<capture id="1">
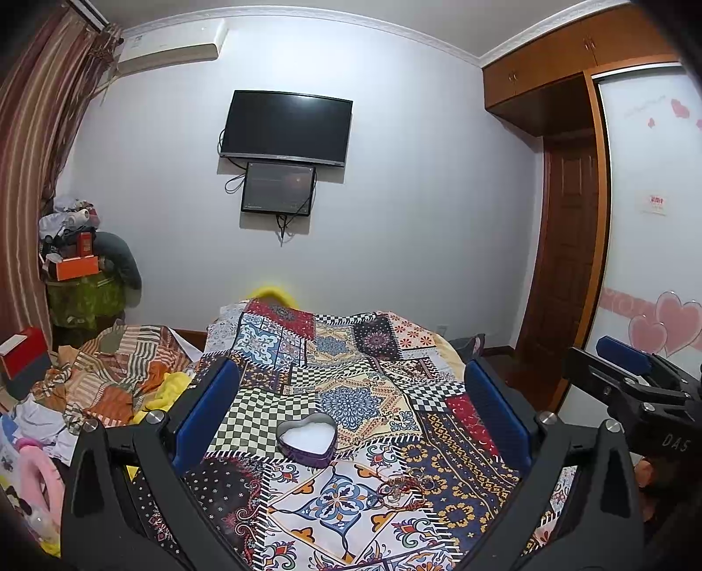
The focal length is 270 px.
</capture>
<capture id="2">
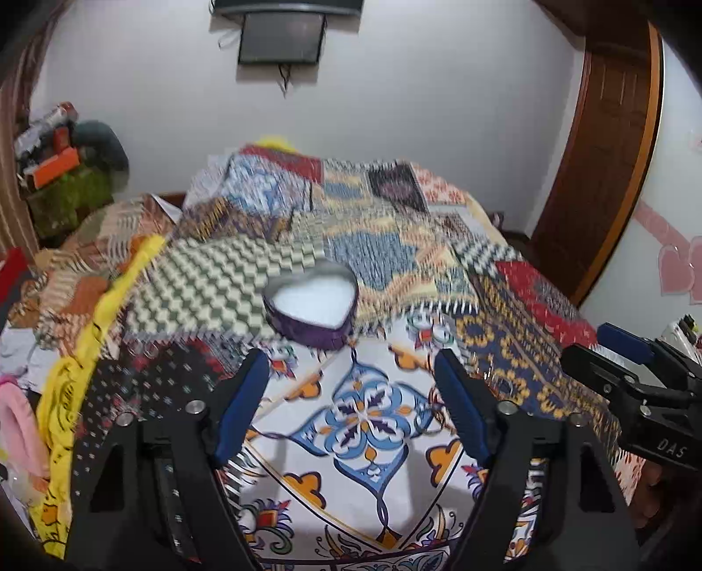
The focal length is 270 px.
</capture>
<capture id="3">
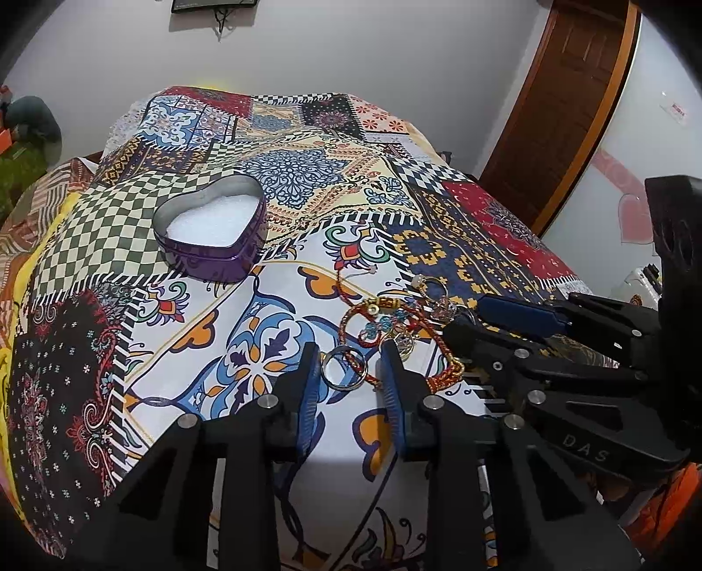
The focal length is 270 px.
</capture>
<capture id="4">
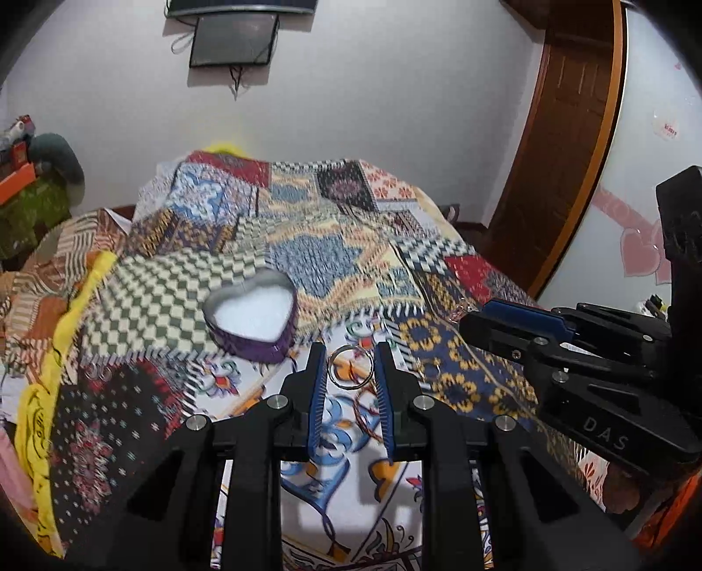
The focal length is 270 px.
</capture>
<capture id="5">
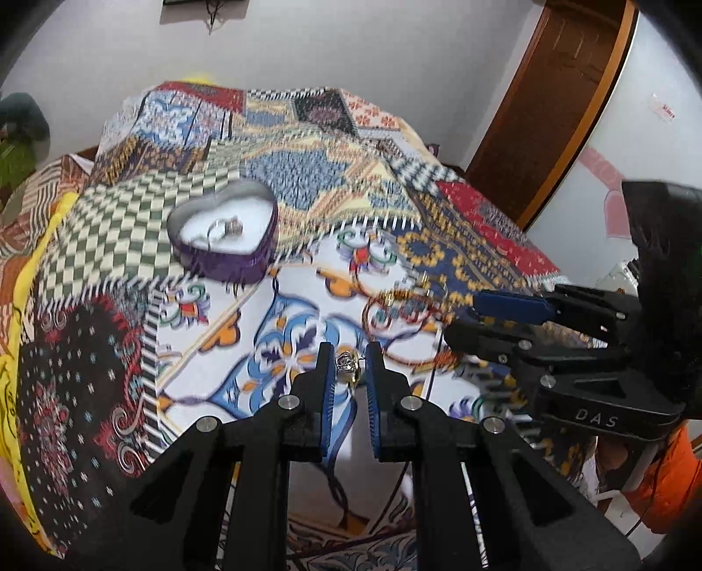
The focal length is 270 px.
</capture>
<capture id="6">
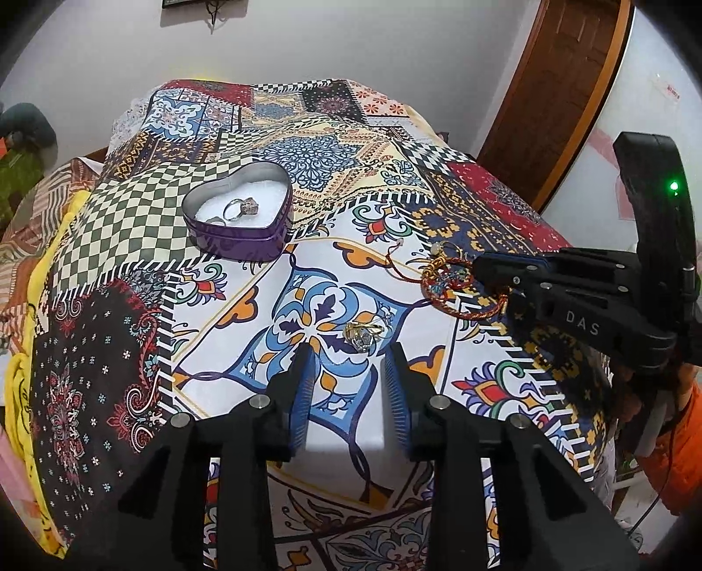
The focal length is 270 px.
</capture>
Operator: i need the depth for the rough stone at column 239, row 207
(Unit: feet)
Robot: Depth: 0.7 feet.
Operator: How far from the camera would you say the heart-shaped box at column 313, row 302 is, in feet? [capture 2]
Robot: 0.9 feet or so.
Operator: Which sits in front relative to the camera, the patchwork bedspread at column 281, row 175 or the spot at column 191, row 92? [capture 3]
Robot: The patchwork bedspread at column 281, row 175 is closer to the camera.
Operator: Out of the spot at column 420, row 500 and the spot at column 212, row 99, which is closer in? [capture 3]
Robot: Looks like the spot at column 420, row 500.
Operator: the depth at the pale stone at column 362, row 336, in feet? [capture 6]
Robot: Roughly 0.5 feet from the viewpoint.
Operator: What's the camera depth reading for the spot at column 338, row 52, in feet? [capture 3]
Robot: It's 3.4 feet away.
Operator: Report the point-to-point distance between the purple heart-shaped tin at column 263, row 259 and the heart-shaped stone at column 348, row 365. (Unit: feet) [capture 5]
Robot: 0.4 feet
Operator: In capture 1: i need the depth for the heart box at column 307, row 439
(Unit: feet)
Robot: Close to 1.2 feet.
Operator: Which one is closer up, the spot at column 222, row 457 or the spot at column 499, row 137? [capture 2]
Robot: The spot at column 222, row 457 is nearer the lens.
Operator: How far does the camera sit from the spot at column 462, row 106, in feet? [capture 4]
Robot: I'd estimate 4.7 feet.
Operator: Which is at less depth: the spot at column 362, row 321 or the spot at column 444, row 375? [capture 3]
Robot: The spot at column 444, row 375 is the nearer one.
